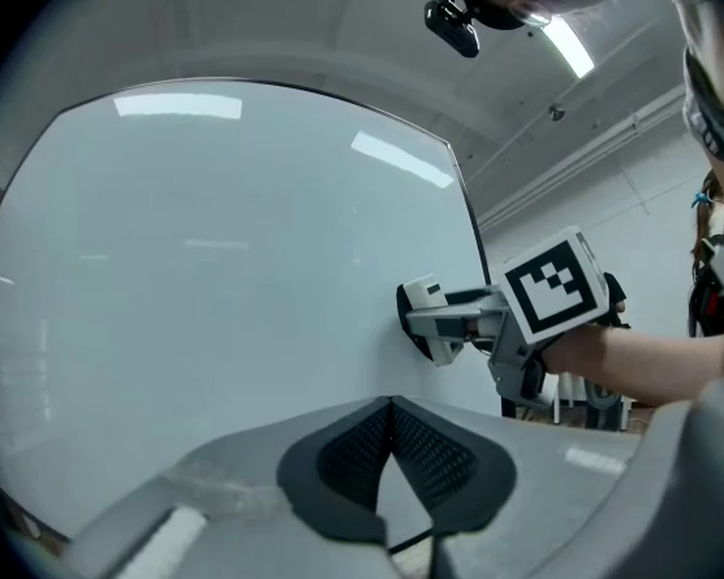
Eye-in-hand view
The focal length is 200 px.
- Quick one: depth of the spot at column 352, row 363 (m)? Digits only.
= 0.25
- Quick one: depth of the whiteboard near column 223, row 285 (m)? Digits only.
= 0.23
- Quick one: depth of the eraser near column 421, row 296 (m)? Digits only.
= 0.23
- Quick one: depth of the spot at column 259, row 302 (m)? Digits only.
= 0.24
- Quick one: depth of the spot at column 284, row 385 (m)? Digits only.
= 0.21
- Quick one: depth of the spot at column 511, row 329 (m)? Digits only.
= 0.14
